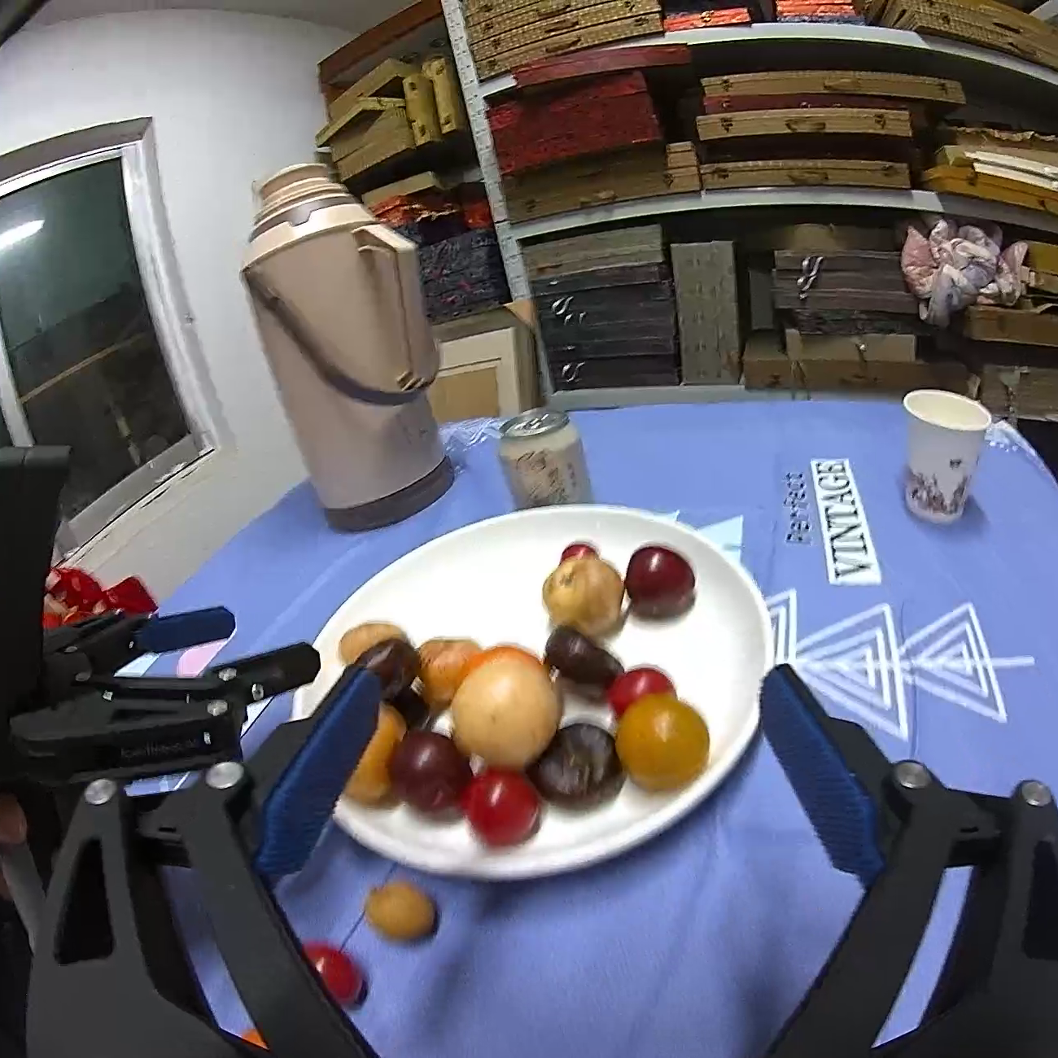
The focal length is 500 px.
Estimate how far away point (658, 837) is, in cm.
18.1
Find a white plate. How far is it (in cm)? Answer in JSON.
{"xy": [474, 582], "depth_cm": 34.4}
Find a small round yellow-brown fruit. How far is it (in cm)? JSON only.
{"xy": [401, 912], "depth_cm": 14.6}
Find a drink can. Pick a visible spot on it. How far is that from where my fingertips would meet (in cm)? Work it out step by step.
Where the fingertips would meet: pixel (571, 673), depth ~ 12.9 cm
Drink can: pixel (541, 449), depth ~ 35.5 cm
Ahead = object depth - fingertip depth = 35.5 - 12.9 = 22.6 cm
Right of the fingertips ~ -2.0 cm
Down from the fingertips ~ -9.8 cm
Distance = sqrt(ahead**2 + right**2 + down**2) = sqrt(22.6**2 + (-2.0)**2 + (-9.8)**2) = 24.7 cm
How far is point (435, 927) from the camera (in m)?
0.156
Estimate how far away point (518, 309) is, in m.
1.283
